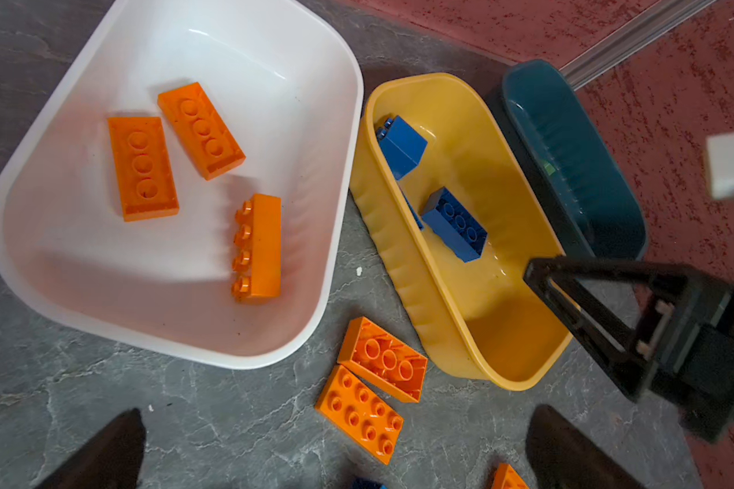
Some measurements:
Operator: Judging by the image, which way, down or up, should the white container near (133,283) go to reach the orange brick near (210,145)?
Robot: Up
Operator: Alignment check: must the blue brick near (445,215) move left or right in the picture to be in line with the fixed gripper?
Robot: Left
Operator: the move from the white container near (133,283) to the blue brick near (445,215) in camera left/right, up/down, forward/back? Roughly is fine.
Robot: Right: 223 mm, up: 35 mm and forward: 127 mm
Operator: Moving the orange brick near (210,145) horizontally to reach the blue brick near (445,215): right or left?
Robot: Right
